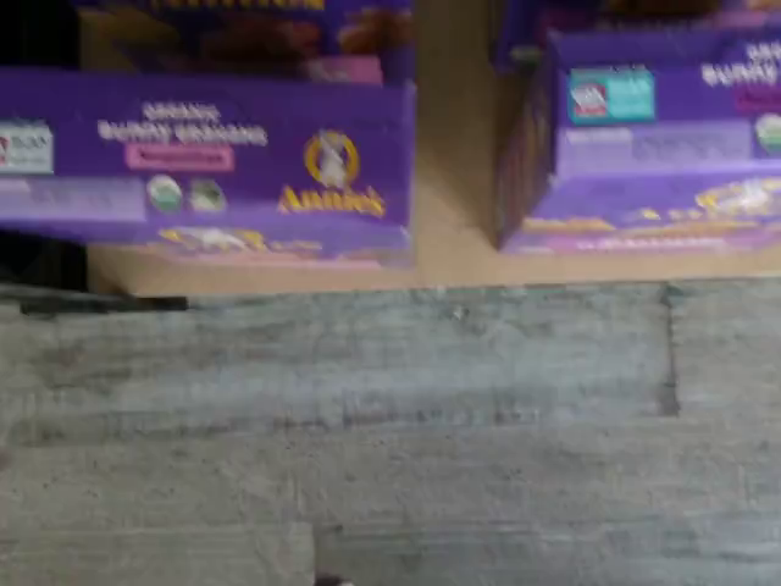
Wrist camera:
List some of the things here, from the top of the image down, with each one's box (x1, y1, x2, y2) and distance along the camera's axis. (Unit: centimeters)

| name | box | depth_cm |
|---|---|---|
| brown cardboard sheet | [89, 0, 781, 297] | 42.6 |
| purple snack box | [71, 0, 414, 83] | 31.5 |
| purple snack box | [499, 27, 781, 254] | 21.8 |
| purple snack box | [0, 68, 415, 264] | 22.1 |

